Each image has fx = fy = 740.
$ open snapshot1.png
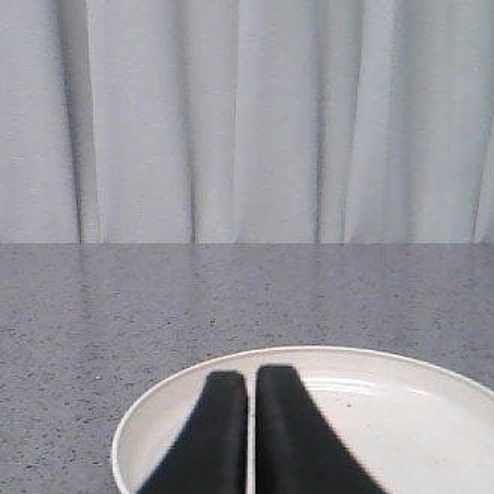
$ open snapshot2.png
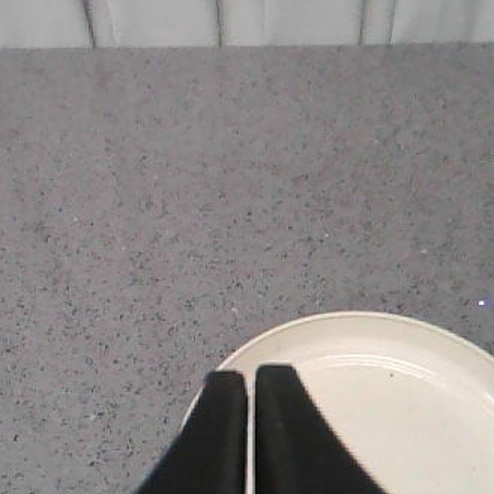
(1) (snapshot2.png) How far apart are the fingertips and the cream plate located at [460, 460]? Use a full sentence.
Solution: The separation between the fingertips and the cream plate located at [460, 460] measures 29.8 cm.
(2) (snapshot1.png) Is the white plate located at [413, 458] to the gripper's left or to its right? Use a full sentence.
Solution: The lateral correction needed for the white plate located at [413, 458] is to the right.
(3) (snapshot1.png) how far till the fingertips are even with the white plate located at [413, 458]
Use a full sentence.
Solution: The fingertips would draw level with the white plate located at [413, 458] after a forward move of 19.2 cm.
